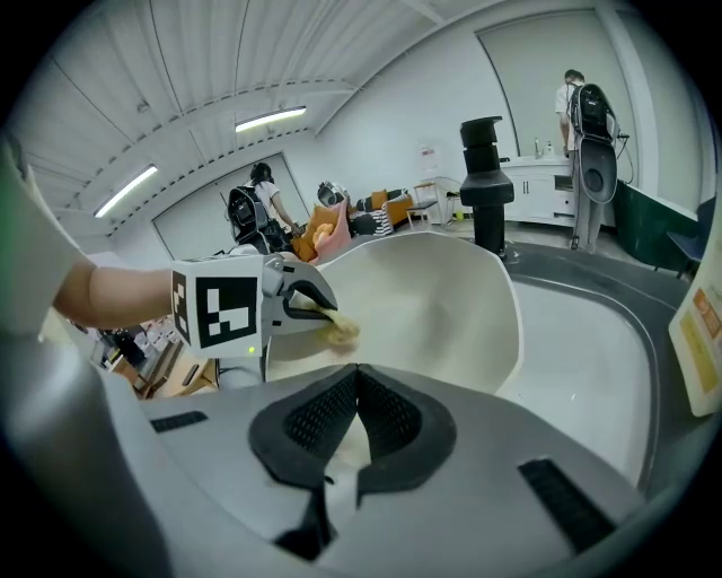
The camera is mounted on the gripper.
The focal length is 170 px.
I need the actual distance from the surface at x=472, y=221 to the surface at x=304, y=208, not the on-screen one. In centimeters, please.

About 387.5 cm, straight-line.

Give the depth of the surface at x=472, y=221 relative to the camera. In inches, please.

Its depth is about 85.0 in.

